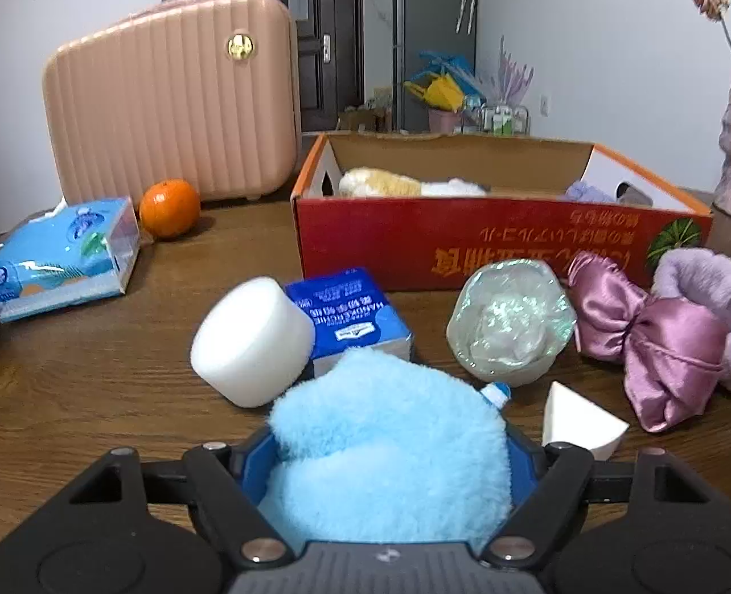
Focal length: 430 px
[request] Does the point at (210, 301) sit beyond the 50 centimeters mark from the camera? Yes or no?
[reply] no
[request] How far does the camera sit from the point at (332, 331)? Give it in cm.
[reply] around 22 centimeters
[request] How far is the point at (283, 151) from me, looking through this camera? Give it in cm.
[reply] around 43 centimeters
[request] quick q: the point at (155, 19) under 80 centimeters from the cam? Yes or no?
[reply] yes
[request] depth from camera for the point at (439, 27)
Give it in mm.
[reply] around 2461 millimeters
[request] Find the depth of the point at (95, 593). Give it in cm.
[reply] around 4 centimeters
